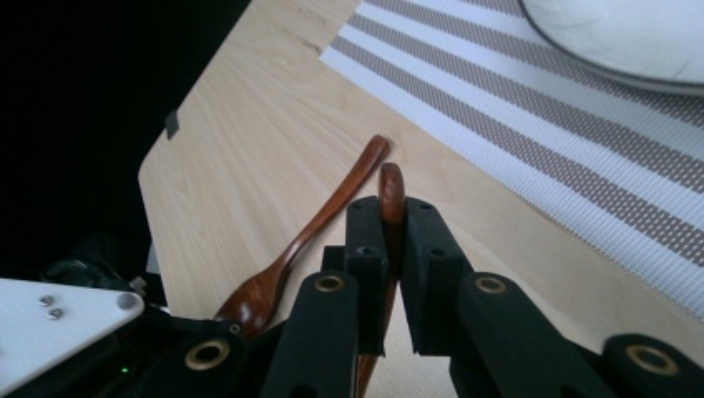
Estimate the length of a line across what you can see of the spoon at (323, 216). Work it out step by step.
Actual span ≈ 15.5 cm
Edges: (239, 322), (385, 139)
Span in pixels = √((385 - 239)² + (322 - 139)²) = 234 px
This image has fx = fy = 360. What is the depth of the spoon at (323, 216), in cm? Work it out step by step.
Depth = focal length · actual span / span in pixels = 360 · 15.5 / 234 = 23.8 cm
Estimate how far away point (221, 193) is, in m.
0.333
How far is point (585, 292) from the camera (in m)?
0.144
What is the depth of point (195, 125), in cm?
41.8
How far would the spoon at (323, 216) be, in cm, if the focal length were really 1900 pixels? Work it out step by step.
Depth = focal length · actual span / span in pixels = 1900 · 15.5 / 234 = 125.9 cm
